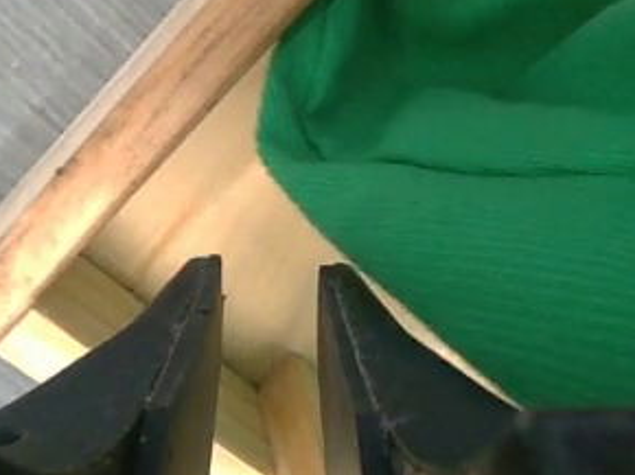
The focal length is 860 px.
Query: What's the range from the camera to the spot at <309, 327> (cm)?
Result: 27
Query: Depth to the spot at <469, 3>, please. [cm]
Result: 21
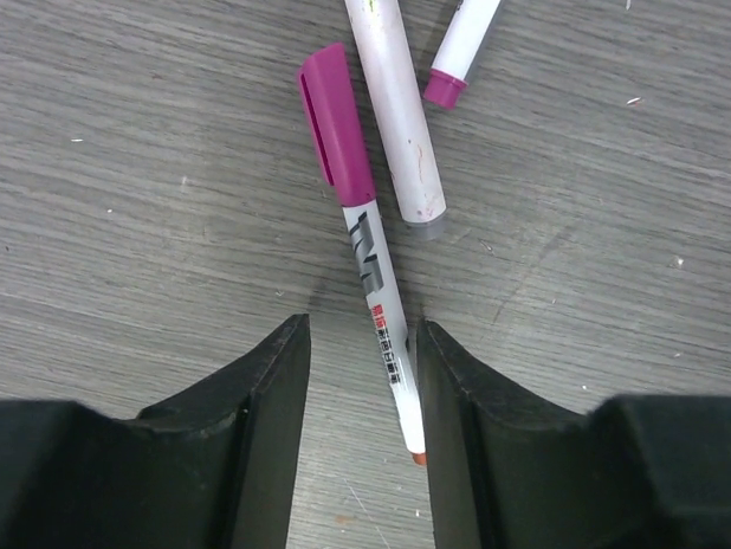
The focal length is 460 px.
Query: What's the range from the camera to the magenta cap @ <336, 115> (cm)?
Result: 12
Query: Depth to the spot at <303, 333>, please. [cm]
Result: 13
